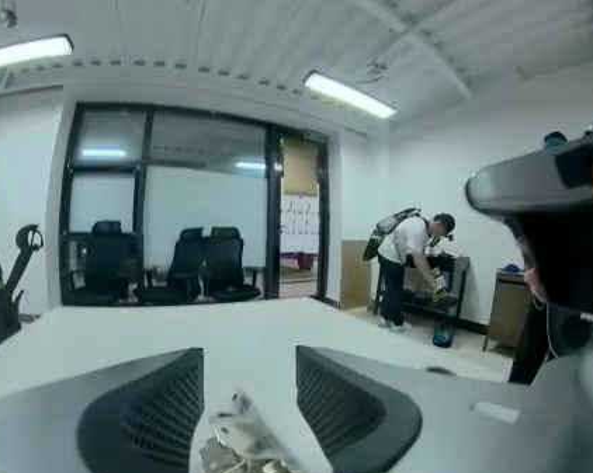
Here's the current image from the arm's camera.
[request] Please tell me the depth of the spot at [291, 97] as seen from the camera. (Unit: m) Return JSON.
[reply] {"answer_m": 2.54}
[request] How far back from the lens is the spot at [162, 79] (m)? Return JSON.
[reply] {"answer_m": 1.73}
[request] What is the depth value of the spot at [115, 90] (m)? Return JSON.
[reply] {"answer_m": 1.58}
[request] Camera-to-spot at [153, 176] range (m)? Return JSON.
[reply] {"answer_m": 2.03}
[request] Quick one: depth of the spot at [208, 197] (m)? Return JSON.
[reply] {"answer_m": 2.38}
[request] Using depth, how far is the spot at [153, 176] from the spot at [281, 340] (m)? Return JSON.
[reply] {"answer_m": 2.44}
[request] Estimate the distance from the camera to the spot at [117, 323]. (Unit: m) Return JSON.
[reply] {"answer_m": 0.39}
